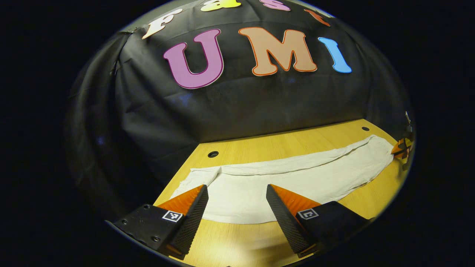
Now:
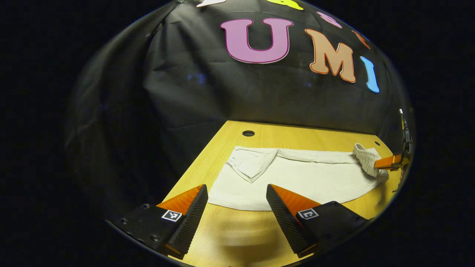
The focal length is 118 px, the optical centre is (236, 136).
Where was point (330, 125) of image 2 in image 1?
[302, 124]
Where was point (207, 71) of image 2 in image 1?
[165, 105]
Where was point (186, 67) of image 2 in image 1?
[149, 105]
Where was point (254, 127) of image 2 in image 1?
[219, 146]
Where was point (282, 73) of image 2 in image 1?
[227, 89]
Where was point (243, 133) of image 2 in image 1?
[209, 155]
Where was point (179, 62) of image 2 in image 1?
[143, 101]
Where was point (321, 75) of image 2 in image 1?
[271, 76]
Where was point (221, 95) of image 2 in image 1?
[183, 123]
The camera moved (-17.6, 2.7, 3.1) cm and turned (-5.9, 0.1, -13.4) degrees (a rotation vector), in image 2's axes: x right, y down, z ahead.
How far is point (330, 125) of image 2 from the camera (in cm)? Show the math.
Same point in image 1: (302, 124)
Lens distortion: too large to triangulate
Depth by eye ≈ 52.4 cm
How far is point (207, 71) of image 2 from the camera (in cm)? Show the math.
Same point in image 1: (165, 105)
Lens distortion: too large to triangulate
Depth by eye ≈ 45.6 cm
